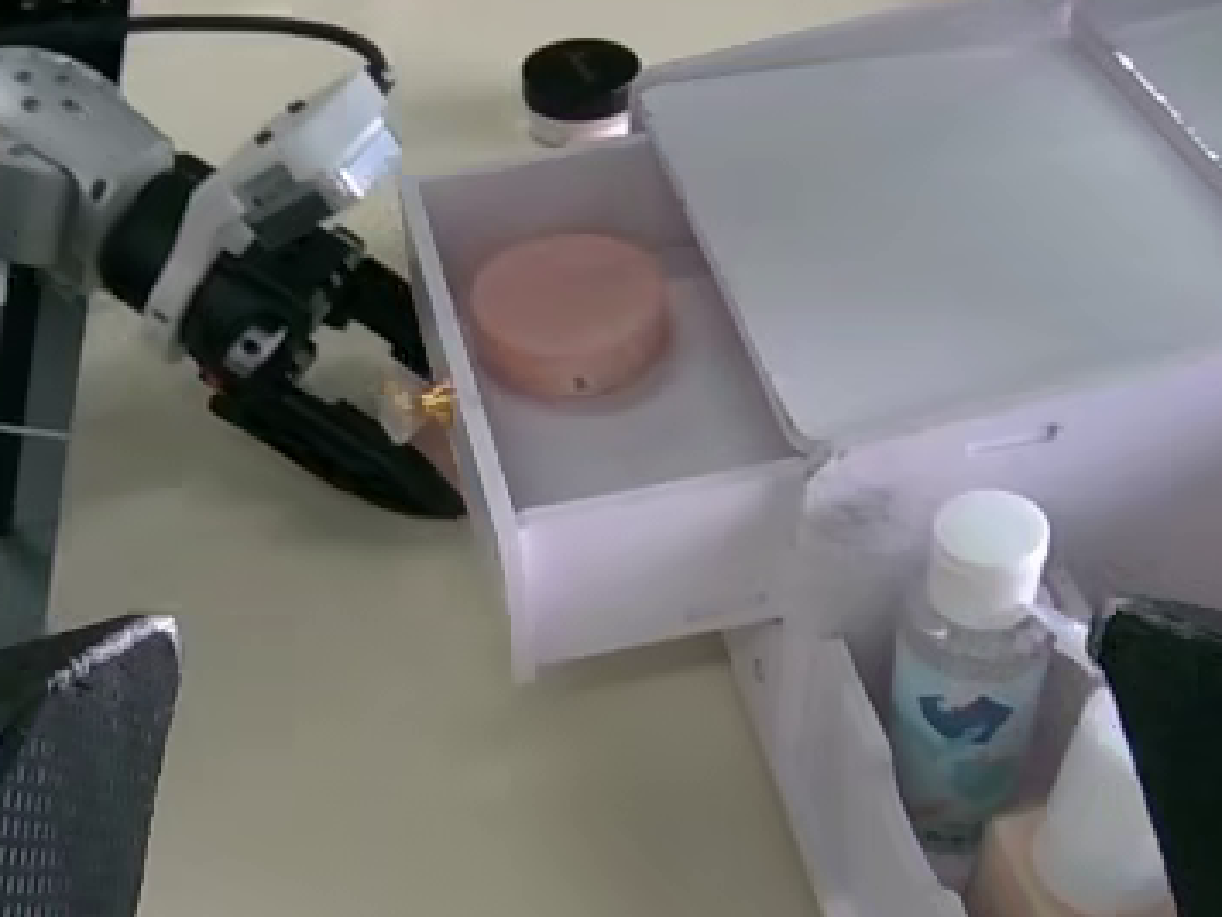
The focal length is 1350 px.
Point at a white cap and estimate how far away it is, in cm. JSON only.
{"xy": [986, 534], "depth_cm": 26.8}
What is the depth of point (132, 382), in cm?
48.5
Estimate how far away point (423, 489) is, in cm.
42.2
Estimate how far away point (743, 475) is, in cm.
29.1
